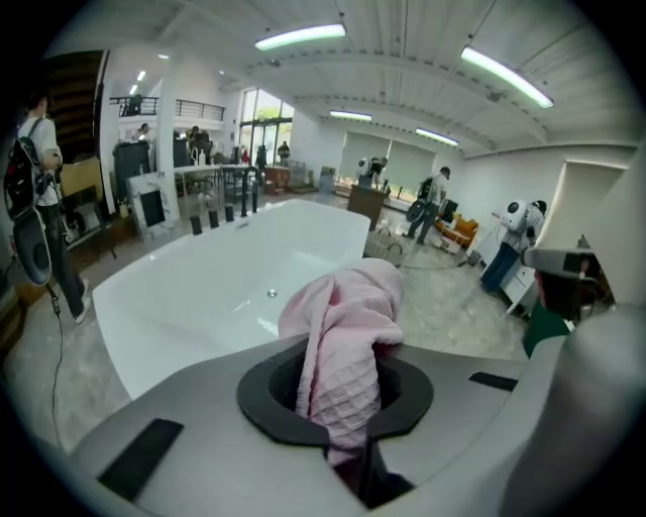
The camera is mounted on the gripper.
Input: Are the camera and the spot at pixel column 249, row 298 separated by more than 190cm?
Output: No.
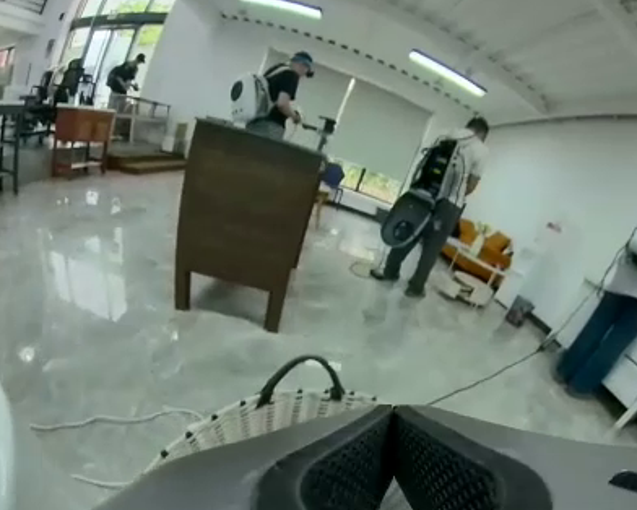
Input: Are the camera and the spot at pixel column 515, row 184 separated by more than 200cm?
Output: Yes.
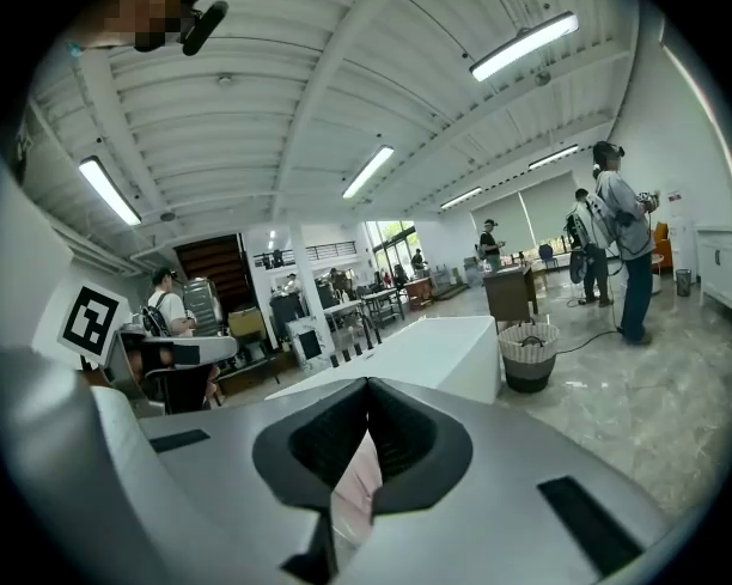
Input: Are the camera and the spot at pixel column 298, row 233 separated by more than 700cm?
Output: No.
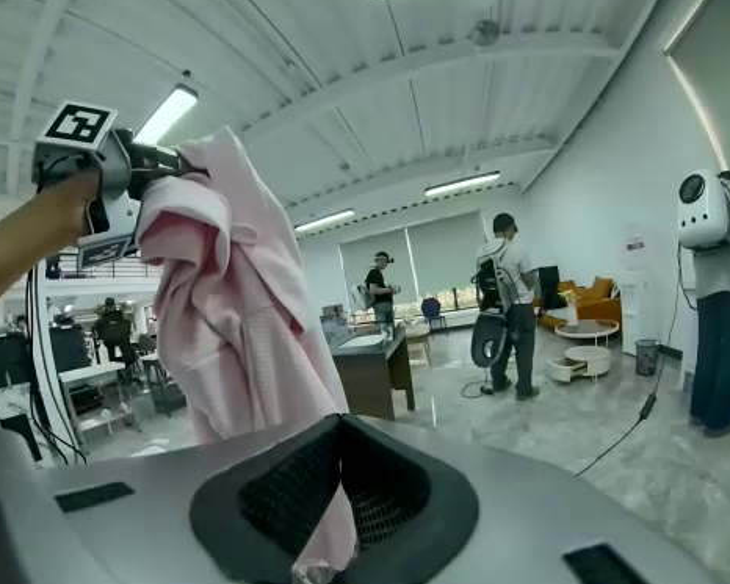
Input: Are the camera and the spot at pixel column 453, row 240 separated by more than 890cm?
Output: No.
